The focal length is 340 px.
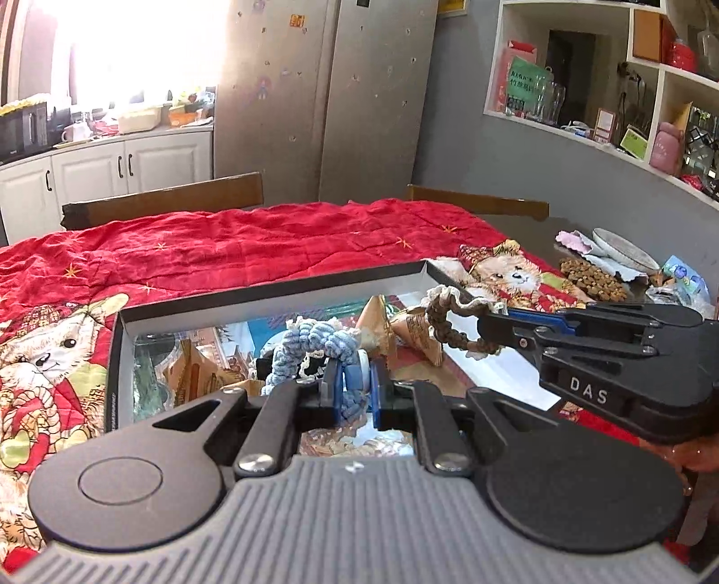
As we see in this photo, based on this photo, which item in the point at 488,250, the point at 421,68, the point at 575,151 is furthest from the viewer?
the point at 421,68

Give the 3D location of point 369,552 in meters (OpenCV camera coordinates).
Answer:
(0.002, 0.039, 0.038)

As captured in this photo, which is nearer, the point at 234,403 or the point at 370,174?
the point at 234,403

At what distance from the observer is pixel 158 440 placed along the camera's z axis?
60 mm

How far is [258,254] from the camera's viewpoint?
0.41 m

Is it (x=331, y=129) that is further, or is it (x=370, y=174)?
(x=370, y=174)

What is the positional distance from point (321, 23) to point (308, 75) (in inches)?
9.42

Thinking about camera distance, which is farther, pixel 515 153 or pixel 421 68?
pixel 421 68

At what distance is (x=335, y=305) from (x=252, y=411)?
24.1cm

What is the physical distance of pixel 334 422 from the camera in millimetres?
99

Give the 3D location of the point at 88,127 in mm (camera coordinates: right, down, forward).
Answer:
(-1416, -836, 1193)

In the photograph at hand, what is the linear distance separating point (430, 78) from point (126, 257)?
1547 millimetres

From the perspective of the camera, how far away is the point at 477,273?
1.432 feet

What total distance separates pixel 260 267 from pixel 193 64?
1.88 m

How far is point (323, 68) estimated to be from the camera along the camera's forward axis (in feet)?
3.73

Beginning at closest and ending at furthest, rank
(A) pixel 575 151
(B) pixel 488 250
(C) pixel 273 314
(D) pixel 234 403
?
(D) pixel 234 403 → (C) pixel 273 314 → (B) pixel 488 250 → (A) pixel 575 151

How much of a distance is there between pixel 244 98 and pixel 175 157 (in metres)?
0.55

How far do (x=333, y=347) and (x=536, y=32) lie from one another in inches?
62.30

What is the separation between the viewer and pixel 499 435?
67 millimetres

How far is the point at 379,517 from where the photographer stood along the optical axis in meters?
0.04

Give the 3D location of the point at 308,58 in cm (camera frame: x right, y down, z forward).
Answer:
(-18.6, -89.4, 108.7)

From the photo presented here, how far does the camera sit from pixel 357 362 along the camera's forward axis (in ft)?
0.48

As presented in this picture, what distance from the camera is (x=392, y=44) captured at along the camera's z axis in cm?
116.6
